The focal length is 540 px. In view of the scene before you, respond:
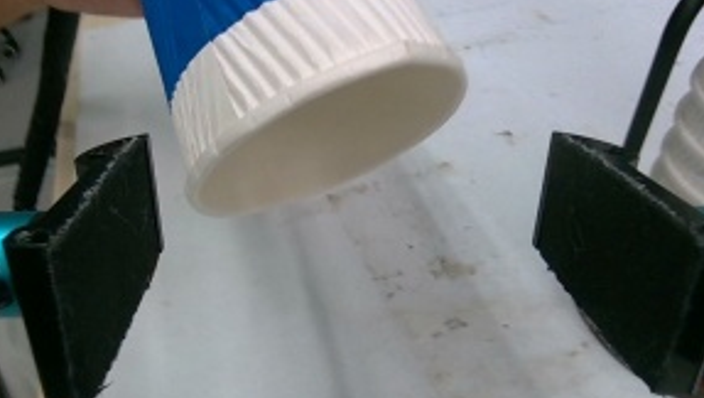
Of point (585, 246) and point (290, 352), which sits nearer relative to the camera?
point (585, 246)

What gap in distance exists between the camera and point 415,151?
322mm

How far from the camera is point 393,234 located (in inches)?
10.67

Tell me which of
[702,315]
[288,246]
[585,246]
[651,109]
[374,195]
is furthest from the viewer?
[374,195]

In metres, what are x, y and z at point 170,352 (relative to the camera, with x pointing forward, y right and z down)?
(0.222, -0.078, 0.066)

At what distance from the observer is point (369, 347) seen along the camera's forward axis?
0.223 meters

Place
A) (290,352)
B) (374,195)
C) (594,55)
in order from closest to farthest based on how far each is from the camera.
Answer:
1. (290,352)
2. (374,195)
3. (594,55)

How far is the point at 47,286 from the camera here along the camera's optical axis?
0.220 feet

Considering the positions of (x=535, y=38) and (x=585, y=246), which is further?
(x=535, y=38)

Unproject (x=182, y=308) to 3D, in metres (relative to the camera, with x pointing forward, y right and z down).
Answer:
(0.240, -0.078, 0.050)

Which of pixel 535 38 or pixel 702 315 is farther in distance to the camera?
pixel 535 38

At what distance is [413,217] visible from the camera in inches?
11.05

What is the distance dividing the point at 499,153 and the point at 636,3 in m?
0.255

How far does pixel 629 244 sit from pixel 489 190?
0.708ft

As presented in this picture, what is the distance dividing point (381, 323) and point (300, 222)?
7.4cm

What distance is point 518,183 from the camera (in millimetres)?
298

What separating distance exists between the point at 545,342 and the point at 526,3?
1.137ft

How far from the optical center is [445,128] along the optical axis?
13.33 inches

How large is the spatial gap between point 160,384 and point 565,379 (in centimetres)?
16.0

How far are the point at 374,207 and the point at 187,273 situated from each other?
102 mm

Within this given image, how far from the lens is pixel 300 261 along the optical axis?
0.850ft

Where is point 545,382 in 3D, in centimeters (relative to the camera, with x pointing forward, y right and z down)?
(21.1, 7.4, 7.0)

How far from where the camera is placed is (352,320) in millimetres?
233
